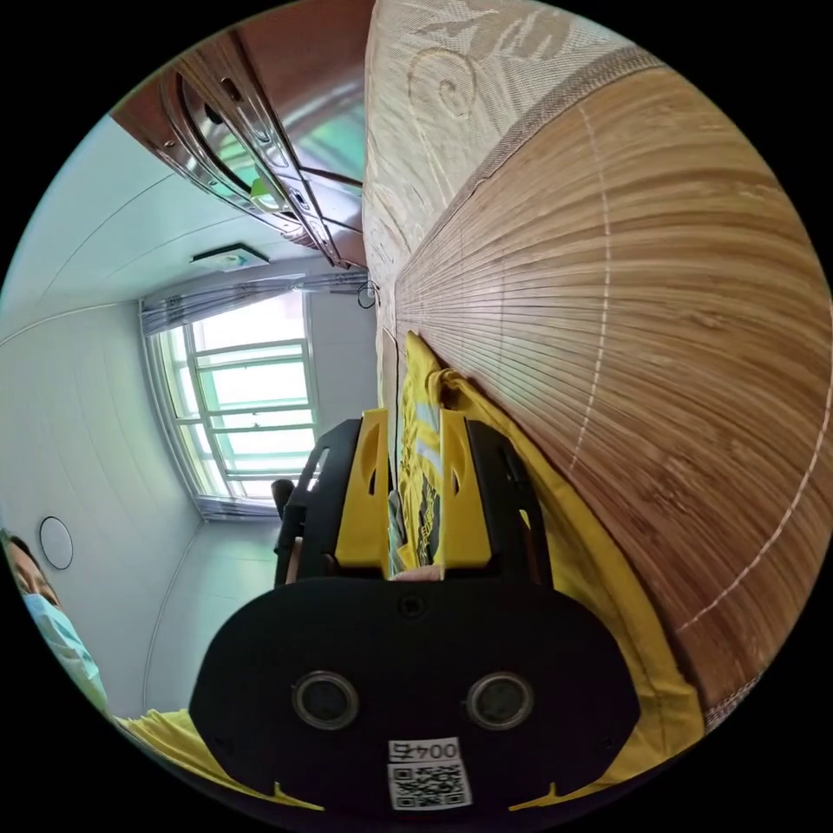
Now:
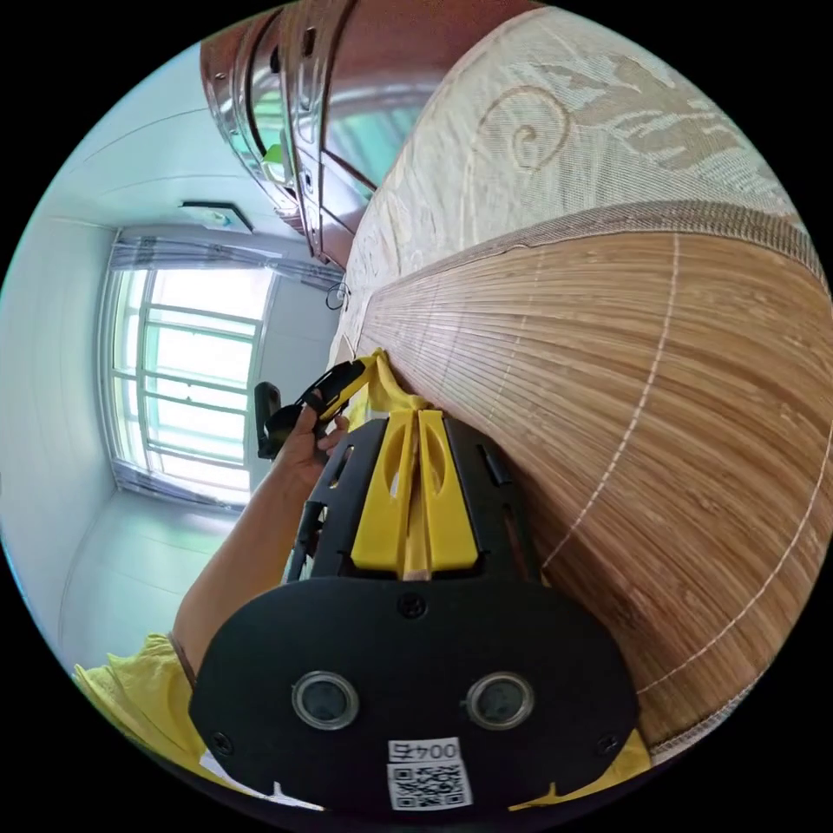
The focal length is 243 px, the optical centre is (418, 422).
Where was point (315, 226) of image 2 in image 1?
[324, 237]
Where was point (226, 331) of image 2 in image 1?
[274, 357]
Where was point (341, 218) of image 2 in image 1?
[346, 222]
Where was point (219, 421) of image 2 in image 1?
[290, 438]
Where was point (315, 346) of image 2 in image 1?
[361, 347]
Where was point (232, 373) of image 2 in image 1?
[291, 392]
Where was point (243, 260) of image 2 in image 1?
[270, 289]
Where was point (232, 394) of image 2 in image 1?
[297, 411]
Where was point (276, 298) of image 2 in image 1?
[312, 313]
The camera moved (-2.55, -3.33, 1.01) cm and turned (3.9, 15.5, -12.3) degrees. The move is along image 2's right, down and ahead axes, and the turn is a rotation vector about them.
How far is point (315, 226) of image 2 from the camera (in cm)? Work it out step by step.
Match in image 1: (324, 237)
Lens distortion: too large to triangulate
Depth by eye: about 89.7 cm
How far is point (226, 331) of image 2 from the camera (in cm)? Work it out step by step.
Match in image 1: (274, 357)
Lens distortion: too large to triangulate
Depth by eye: about 201.8 cm
